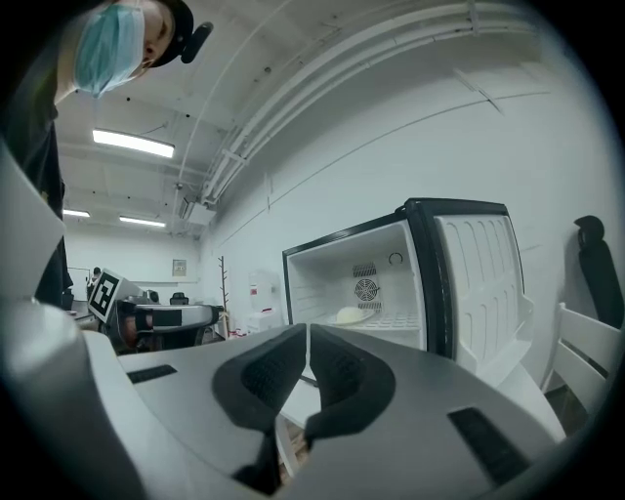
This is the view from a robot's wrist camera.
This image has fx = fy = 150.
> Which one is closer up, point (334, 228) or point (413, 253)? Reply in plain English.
Point (413, 253) is closer.
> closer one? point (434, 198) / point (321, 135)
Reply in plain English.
That's point (434, 198).
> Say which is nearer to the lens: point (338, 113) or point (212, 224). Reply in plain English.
That's point (338, 113).
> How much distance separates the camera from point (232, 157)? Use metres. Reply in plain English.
Close to 1.60 m.
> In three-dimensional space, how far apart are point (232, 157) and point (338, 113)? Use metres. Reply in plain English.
That's roughly 1.36 m.
